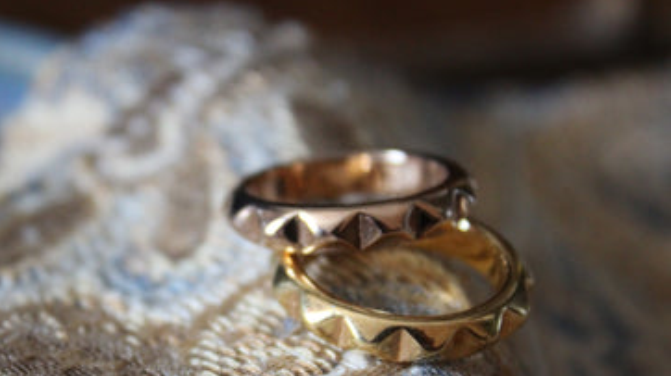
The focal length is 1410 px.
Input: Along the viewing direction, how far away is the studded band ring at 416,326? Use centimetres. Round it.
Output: It's roughly 11cm from the lens.
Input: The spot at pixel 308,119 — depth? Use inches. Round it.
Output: Depth: 6in.
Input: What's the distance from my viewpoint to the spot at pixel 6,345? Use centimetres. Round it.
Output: Depth: 12cm.
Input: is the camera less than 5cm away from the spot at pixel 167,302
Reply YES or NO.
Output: NO
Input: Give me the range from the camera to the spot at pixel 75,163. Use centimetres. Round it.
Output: That's 15cm.
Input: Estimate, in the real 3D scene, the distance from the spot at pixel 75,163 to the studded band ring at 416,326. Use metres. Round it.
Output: They're about 0.06m apart.
